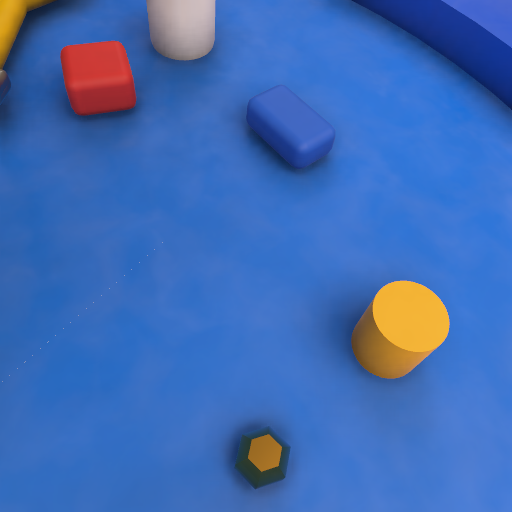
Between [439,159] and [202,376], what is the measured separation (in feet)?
0.842

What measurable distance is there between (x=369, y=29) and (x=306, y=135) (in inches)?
7.88

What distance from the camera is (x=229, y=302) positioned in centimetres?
30.2

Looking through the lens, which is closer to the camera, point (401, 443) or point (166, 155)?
point (401, 443)

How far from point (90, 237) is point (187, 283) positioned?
7.4 cm

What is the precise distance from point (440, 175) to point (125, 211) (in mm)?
243

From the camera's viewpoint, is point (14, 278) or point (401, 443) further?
point (14, 278)

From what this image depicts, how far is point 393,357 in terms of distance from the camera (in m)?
0.259

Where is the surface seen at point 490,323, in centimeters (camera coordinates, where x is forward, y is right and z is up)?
(31.1, 15.3, -4.4)

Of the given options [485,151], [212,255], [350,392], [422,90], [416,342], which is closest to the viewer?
[416,342]

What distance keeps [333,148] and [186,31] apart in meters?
0.158

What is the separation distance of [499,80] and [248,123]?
237 mm

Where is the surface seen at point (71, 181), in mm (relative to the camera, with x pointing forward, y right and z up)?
(341, -132, 53)

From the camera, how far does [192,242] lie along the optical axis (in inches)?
12.72

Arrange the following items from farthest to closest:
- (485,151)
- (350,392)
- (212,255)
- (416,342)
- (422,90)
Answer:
(422,90) → (485,151) → (212,255) → (350,392) → (416,342)

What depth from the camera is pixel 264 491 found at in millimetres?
247

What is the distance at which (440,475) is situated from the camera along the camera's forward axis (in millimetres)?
259

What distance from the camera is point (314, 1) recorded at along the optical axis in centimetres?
49.0

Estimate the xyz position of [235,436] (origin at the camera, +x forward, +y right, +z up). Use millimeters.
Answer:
(260, -11, -98)

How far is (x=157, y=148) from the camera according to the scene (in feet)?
1.198

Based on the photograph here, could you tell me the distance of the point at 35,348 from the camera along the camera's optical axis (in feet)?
0.905

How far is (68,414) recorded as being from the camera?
0.258m

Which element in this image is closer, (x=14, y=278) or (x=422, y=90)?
(x=14, y=278)
